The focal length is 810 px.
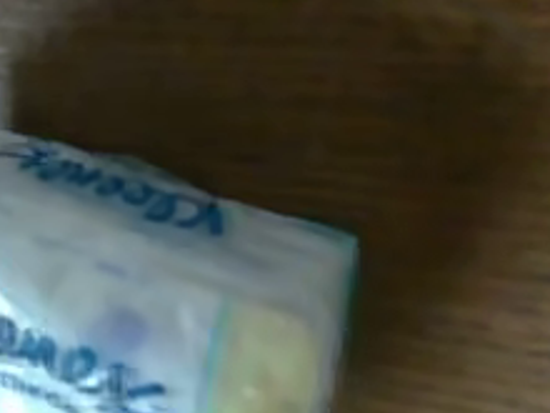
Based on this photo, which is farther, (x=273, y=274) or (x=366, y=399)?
(x=366, y=399)

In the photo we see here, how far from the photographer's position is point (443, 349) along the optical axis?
8.9cm

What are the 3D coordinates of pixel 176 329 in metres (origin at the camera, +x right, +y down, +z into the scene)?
(-0.008, 0.010, 0.068)

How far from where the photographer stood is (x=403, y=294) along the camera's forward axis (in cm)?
8.8

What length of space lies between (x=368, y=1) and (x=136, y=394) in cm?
4.2

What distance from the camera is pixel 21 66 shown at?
96 mm

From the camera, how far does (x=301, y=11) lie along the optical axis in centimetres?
8.2

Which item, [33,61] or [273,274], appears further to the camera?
[33,61]

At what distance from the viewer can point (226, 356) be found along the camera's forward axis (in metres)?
0.068

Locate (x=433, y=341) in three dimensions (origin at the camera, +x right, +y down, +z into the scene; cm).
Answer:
(1.7, 1.5, 8.9)

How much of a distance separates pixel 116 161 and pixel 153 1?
0.056ft

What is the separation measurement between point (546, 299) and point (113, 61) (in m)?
0.052

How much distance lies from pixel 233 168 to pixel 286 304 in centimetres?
2.5

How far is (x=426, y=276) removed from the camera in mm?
87

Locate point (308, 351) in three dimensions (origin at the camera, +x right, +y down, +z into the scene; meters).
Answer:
(0.003, 0.013, 0.070)

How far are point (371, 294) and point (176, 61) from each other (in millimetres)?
33

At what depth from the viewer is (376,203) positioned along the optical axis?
0.086 metres

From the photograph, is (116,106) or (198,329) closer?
(198,329)

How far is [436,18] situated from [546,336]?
34mm

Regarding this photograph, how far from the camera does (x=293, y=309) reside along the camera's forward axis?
70 mm

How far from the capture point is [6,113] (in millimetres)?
99
